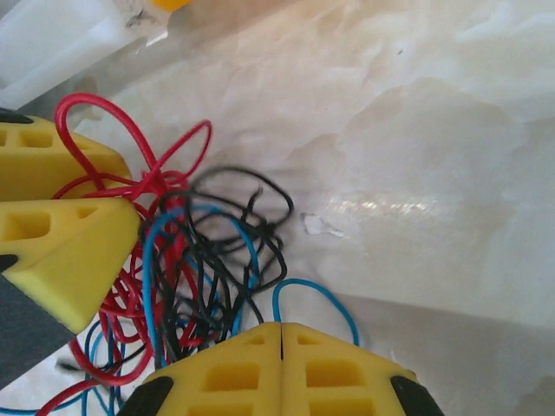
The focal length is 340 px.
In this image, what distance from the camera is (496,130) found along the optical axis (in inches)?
3.47

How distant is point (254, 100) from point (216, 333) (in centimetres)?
9.0

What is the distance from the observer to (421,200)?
9.9 cm

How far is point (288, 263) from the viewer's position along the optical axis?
0.404ft

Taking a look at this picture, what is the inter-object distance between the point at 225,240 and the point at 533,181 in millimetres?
100

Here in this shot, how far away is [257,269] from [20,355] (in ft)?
0.243

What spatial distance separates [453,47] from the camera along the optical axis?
3.65 inches

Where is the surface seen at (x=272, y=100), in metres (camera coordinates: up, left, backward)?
(0.040, 0.002, -0.124)

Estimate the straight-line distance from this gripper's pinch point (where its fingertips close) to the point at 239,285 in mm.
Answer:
38

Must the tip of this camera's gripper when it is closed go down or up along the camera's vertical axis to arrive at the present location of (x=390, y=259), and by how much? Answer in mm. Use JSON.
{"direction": "up", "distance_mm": 21}

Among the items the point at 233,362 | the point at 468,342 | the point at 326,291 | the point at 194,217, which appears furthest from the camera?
the point at 194,217

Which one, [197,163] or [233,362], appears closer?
[233,362]

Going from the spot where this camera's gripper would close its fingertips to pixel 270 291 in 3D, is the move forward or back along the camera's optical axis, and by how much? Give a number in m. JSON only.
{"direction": "forward", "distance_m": 0.034}

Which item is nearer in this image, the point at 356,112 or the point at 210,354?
the point at 210,354

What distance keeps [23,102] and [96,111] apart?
3.3cm

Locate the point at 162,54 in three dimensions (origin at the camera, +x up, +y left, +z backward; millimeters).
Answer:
(72, 52, -154)

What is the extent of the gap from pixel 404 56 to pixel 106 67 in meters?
0.152

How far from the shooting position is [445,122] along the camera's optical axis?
94 millimetres

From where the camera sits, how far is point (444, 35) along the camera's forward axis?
0.307ft

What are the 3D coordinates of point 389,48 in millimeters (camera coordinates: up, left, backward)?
(49, -34, -102)

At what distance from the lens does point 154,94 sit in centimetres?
15.8

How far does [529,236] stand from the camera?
8.5cm

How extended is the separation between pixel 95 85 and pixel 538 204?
20.3 centimetres

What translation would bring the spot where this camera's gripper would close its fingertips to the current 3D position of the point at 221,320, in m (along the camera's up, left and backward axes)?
(-0.006, 0.022, -0.037)

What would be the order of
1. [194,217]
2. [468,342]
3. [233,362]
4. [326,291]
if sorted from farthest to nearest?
[194,217] > [326,291] > [468,342] > [233,362]

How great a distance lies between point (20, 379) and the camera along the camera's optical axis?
246 millimetres

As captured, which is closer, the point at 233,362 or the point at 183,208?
the point at 233,362
